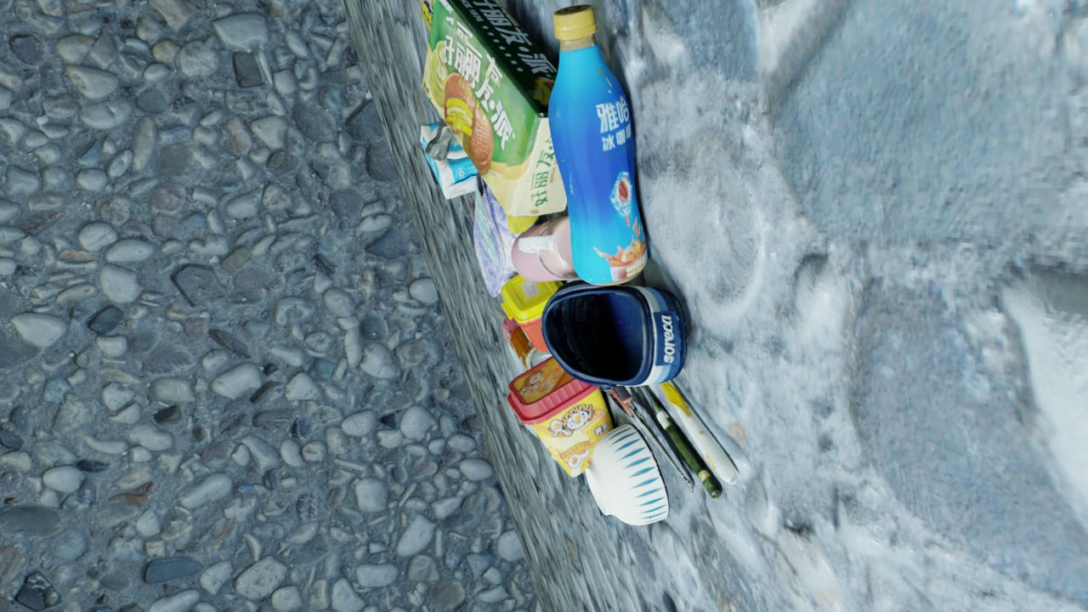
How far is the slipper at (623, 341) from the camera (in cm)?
72.1
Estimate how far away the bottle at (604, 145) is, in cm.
61.6
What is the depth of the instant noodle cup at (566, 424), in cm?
99.2
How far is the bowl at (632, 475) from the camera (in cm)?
90.7
